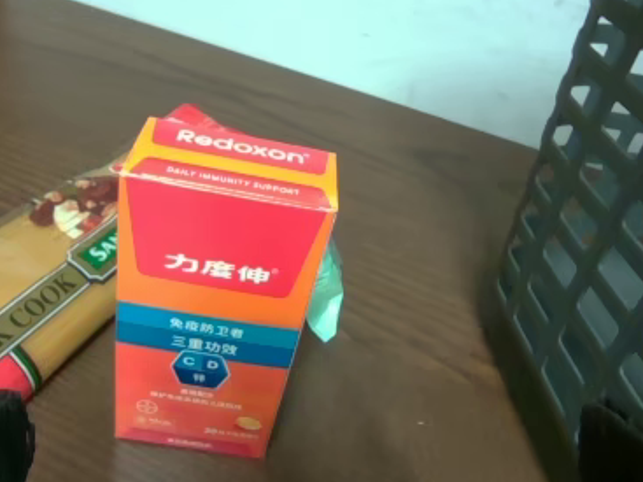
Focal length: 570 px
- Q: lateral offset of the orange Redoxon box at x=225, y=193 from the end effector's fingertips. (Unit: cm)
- Left by 2.4 centimetres
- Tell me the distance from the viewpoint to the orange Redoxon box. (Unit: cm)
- About 17.5 centimetres
